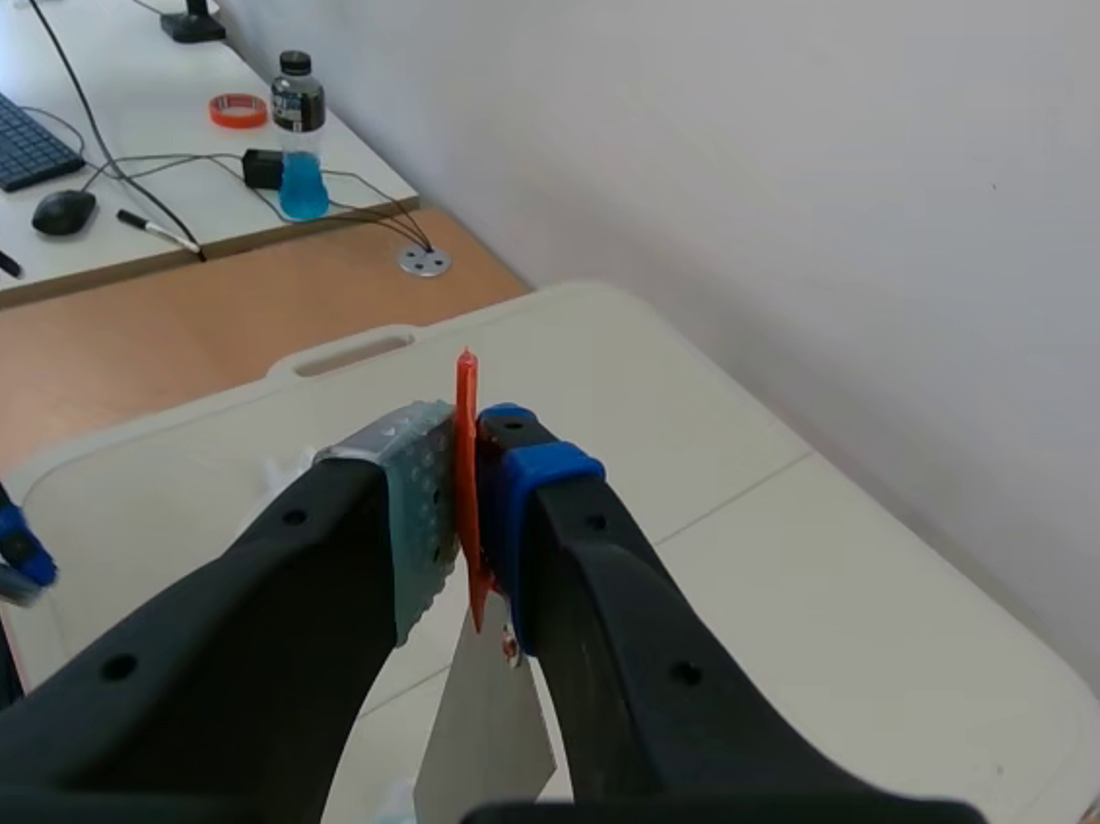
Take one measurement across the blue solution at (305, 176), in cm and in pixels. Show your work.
Actual span: about 9.2 cm
Endpoints: (305, 152), (305, 218)
Span in pixels = 218 - 152 = 66 px
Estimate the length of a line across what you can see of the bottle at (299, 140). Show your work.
Actual span: about 22.6 cm
Endpoints: (295, 51), (304, 217)
Span in pixels = sqrt((304 - 295)^2 + (217 - 51)^2) = 166 px
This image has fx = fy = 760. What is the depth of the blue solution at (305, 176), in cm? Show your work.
Distance from the camera = focal length * actual span / span in pixels = 760 * 9.2 / 66 = 105.9 cm
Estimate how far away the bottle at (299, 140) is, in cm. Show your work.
Distance from the camera = focal length * actual span / span in pixels = 760 * 22.6 / 166 = 103.5 cm
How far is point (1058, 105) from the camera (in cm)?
52.0
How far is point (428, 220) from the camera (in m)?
1.17
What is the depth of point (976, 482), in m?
0.66
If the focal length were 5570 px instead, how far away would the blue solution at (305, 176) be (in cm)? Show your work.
Distance from the camera = focal length * actual span / span in pixels = 5570 * 9.2 / 66 = 776.4 cm
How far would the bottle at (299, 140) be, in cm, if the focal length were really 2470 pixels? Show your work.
Distance from the camera = focal length * actual span / span in pixels = 2470 * 22.6 / 166 = 336.3 cm
